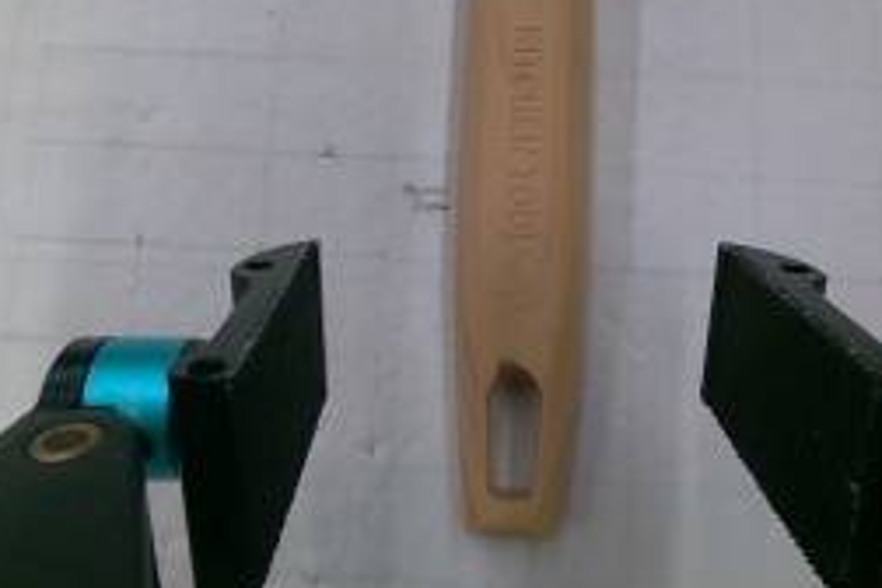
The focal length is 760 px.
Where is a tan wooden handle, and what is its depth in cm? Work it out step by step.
Pixel: (523, 127)
Edge pixels: (460, 192), (586, 192)
Size in the image = 586 - 460 = 126 px
True size ≈ 2.2 cm
Depth = focal length · true size / size in the image = 760 · 2.2 / 126 = 13.3 cm
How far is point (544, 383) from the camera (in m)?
0.126
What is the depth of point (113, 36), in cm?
15.4
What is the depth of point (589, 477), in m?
0.139
